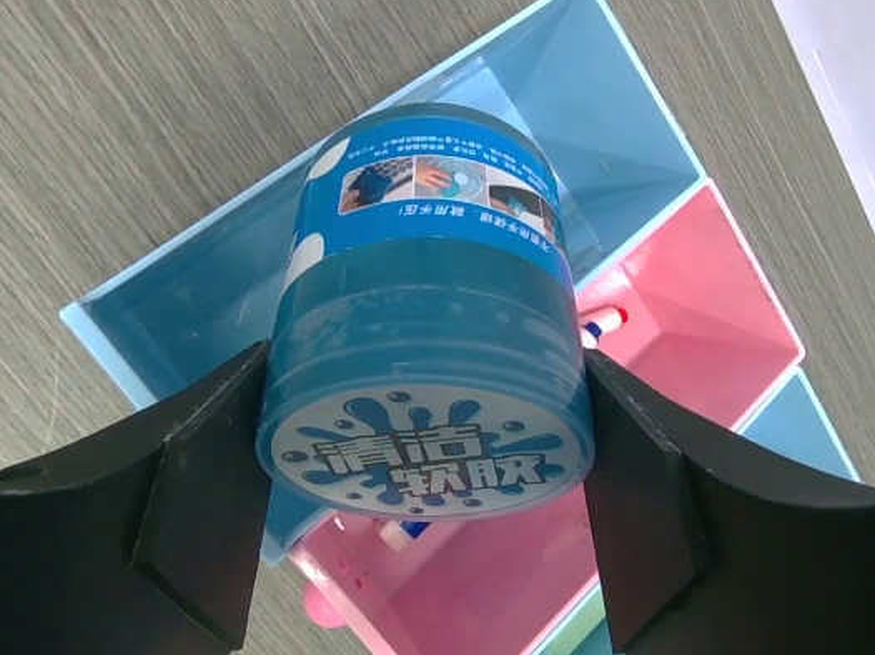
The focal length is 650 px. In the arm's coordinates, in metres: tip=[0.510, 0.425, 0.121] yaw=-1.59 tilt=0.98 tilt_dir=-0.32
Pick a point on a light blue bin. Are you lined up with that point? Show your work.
Light blue bin: pixel (559, 73)
Spot straight below the gripper: (429, 360)
Offset right in the image ≈ 0.066 m
Offset up in the image ≈ 0.092 m
Image right, in the arm's axes = (cos(yaw), sin(yaw)) = (cos(-1.59), sin(-1.59)) = (-0.019, -1.000)
Image up, in the arm's axes = (-sin(yaw), cos(yaw)) = (1.000, -0.019)
Move = offset right × image right + offset up × image up = 0.066 × (-0.019, -1.000) + 0.092 × (1.000, -0.019) = (0.091, -0.068) m
Target = tip + move = (0.510, 0.425) + (0.091, -0.068) = (0.601, 0.357) m
Distance to move = √(0.091² + (-0.068)²) = 0.114 m
Lined up (within 0.02 m)? 0.114 ≥ 0.02, so no
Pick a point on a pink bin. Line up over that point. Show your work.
Pink bin: pixel (459, 605)
Spot straight below the gripper: (429, 360)
Offset right in the image ≈ 0.037 m
Offset up in the image ≈ -0.086 m
Image right, in the arm's axes = (cos(yaw), sin(yaw)) = (cos(-1.59), sin(-1.59)) = (-0.019, -1.000)
Image up, in the arm's axes = (-sin(yaw), cos(yaw)) = (1.000, -0.019)
Move = offset right × image right + offset up × image up = 0.037 × (-0.019, -1.000) + (-0.086) × (1.000, -0.019) = (-0.087, -0.035) m
Target = tip + move = (0.510, 0.425) + (-0.087, -0.035) = (0.423, 0.390) m
Distance to move = √((-0.087)² + (-0.035)²) = 0.094 m
Lined up already (within 0.02 m)? 0.094 ≥ 0.02, so no
